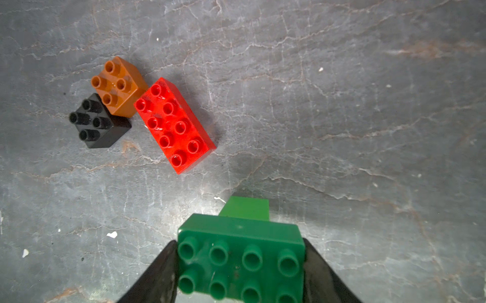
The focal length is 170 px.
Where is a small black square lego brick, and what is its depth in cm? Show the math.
Location: (102, 127)
Endpoints: (80, 139), (109, 112)
Size in the image = √((109 - 80)² + (139 - 112)²) = 40 px
Real size ≈ 3.2 cm
Distance = focal length · real size / size in the image = 170 · 3.2 / 40 = 13.6 cm
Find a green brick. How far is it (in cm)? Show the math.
Location: (218, 241)
Endpoints: (178, 254), (302, 266)
Size in the image = √((302 - 178)² + (266 - 254)²) = 125 px
Real size ≈ 5.8 cm
Distance = focal length · real size / size in the image = 170 · 5.8 / 125 = 7.9 cm
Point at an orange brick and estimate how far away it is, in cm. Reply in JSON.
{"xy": [119, 84], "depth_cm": 13.2}
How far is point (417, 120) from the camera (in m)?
0.12
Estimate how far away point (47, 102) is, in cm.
17.2
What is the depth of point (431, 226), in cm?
11.9
